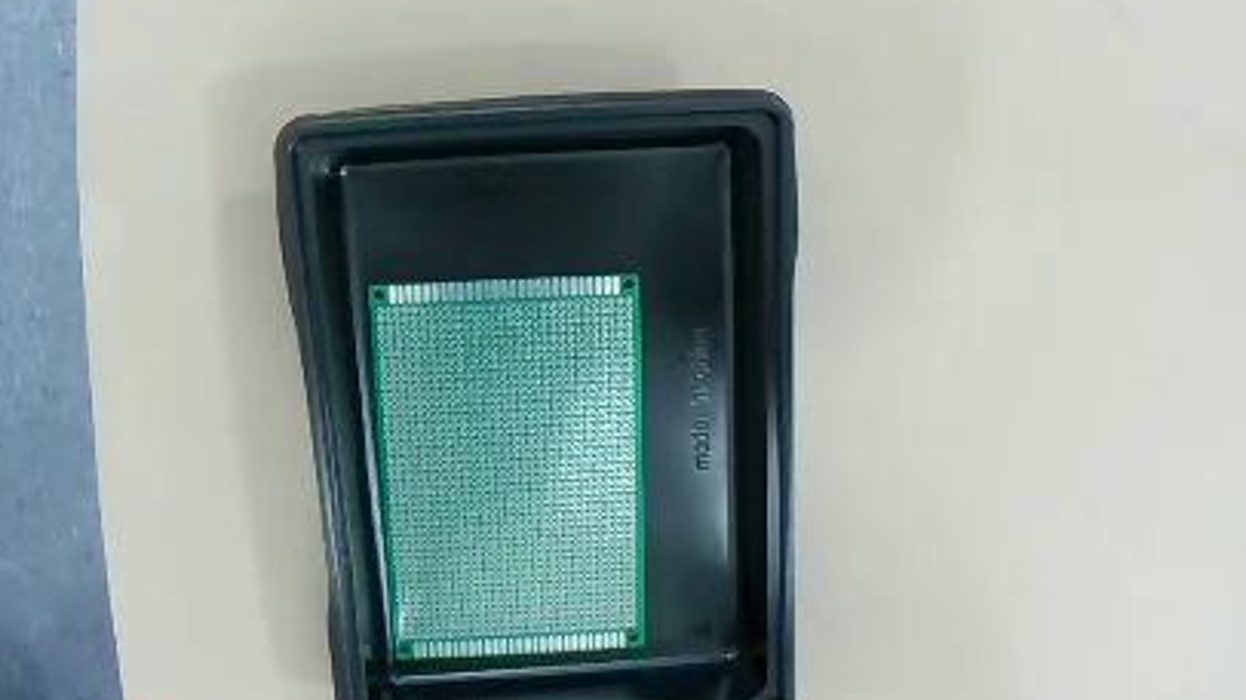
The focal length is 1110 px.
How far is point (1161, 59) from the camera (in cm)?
31.3
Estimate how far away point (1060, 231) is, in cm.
32.5
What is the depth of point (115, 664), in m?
1.275
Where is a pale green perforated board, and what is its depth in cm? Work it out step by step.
Pixel: (507, 382)
Edge pixels: (504, 283), (519, 654)
Apparent size = sqrt((519 - 504)^2 + (654 - 283)^2) = 371 px
Physical size ≈ 11.7 cm
Distance from the camera = focal length * physical size / apparent size = 1110 * 11.7 / 371 = 35.0 cm
